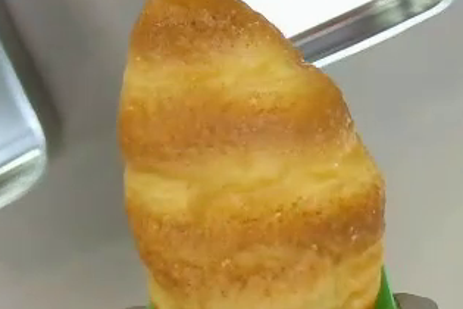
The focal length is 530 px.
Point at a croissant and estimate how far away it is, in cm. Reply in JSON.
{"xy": [250, 209], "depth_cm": 9.9}
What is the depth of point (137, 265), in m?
0.338
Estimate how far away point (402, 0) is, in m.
0.292
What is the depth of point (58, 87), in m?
0.313
